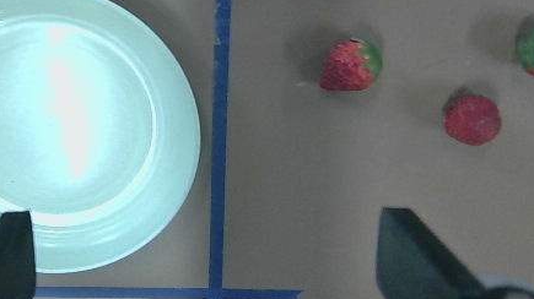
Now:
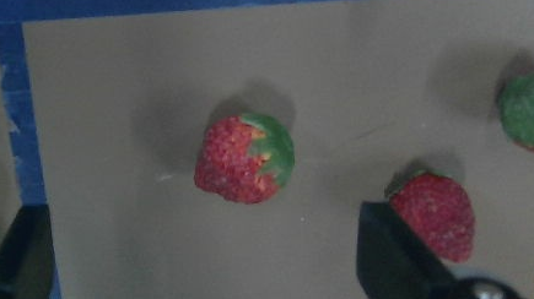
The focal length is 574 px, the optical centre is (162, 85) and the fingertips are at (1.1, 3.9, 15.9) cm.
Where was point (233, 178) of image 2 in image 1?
[346, 69]
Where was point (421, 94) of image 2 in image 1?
[466, 41]
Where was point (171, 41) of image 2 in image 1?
out of view
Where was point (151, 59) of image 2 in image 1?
[300, 5]
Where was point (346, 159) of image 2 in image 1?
[416, 82]
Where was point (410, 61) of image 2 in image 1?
[458, 17]
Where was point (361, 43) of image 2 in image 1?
[427, 3]
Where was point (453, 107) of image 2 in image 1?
[487, 50]
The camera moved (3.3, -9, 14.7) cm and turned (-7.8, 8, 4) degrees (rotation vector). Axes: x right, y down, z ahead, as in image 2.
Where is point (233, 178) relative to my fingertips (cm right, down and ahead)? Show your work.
Match in image 1: (346, 69)
Lens distortion: small
With the camera's turn undone = (346, 69) rotated by (7.8, -8, -4) degrees = (259, -18)
Shift in y = -18 − 178 = -196 px
Pixels from centre = -18 − 85 = -103 px
Depth = (focal length × move down − pixels from centre × move ahead) / shift = (574 × (-9) − (-103) × 14.7) / (-196) = (-5166 − (-1514.1)) / (-196) = -3651.9 / (-196) = 18.6 cm
Right of the camera = (x − centre x) × depth / focal length = (233 − 162) × 18.6 / 574 = 2.3 cm
Down from the camera = (y − centre y) × depth / focal length = (178 − 85) × 18.6 / 574 = 3.0 cm
From the fingertips = (right, down, depth) − fingertips = (2.3, 3.0, 18.6) − (1.1, 3.9, 15.9) = (1.2, -0.9, 2.7) cm
Between the fingers? no
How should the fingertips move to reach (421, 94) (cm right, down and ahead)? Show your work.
Match in image 1: (466, 41)
Lens distortion: small
With the camera's turn undone = (466, 41) rotated by (7.8, -8, -4) degrees = (369, -52)
Shift in y = -52 − 94 = -146 px
Pixels from centre = -52 − 85 = -137 px
Depth = (focal length × move down − pixels from centre × move ahead) / shift = (574 × (-9) − (-137) × 14.7) / (-146) = (-5166 − (-2013.9)) / (-146) = -3152.1 / (-146) = 21.6 cm
Right of the camera = (x − centre x) × depth / focal length = (421 − 162) × 21.6 / 574 = 9.7 cm
Down from the camera = (y − centre y) × depth / focal length = (94 − 85) × 21.6 / 574 = 0.3 cm
From the fingertips = (right, down, depth) − fingertips = (9.7, 0.3, 21.6) − (1.1, 3.9, 15.9) = (8.6, -3.6, 5.7) cm
Between the fingers? no
